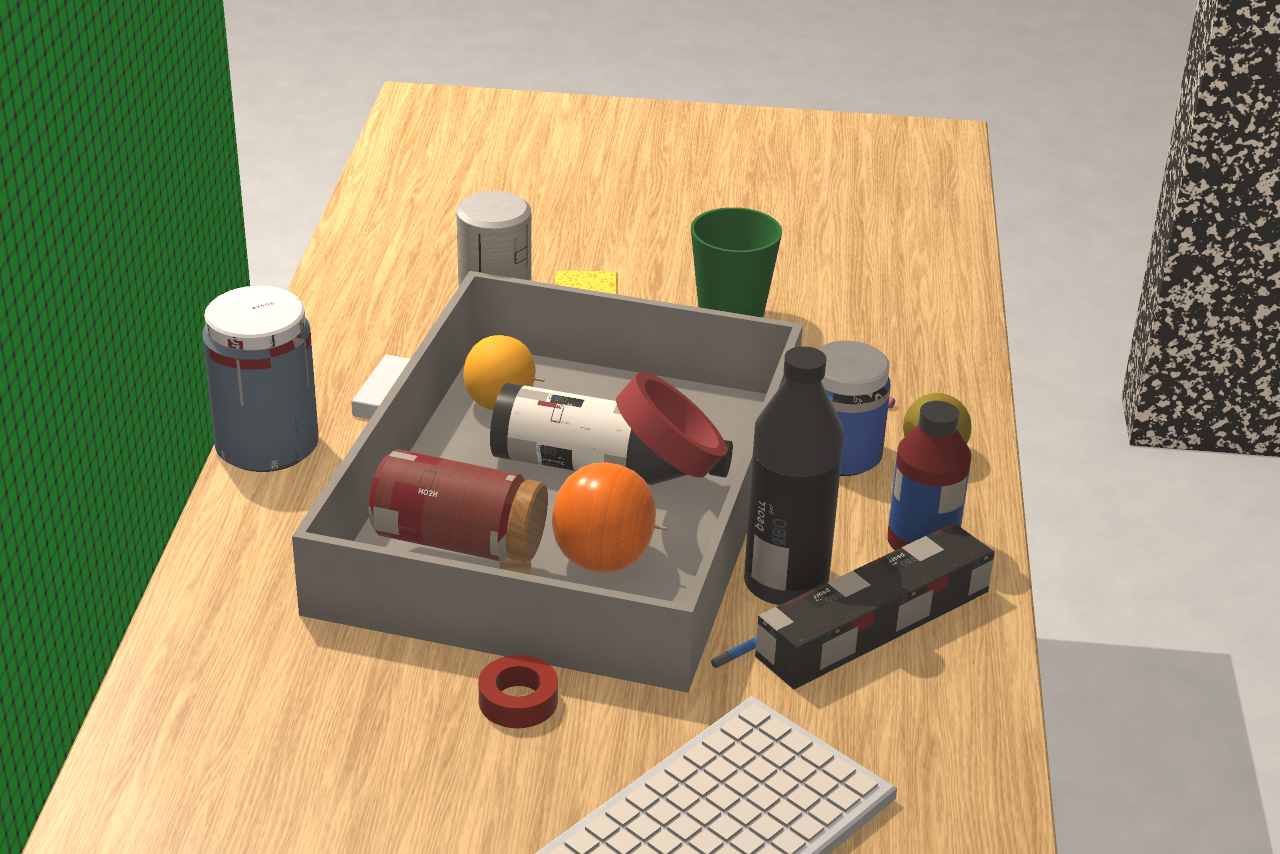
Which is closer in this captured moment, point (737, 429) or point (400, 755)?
point (400, 755)

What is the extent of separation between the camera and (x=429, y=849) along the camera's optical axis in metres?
1.335

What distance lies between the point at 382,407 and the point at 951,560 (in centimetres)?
46.3

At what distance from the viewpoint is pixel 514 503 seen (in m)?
1.503

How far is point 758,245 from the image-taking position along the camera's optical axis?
6.135 ft

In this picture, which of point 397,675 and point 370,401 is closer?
point 397,675

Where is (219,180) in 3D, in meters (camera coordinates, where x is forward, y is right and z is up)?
(2.308, -0.476, 0.279)

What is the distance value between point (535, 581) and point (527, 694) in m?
0.083

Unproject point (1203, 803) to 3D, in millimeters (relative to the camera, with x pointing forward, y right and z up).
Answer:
(2427, 670, -448)

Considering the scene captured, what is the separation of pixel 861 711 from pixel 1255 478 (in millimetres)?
1697

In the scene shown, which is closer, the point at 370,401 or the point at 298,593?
the point at 298,593

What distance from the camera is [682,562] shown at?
62.42 inches

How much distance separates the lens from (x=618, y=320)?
5.845ft

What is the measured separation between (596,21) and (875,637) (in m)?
2.955

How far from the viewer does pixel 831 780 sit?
1.373 meters

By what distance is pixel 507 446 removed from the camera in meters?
1.659

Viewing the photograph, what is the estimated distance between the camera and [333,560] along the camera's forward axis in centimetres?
148.5
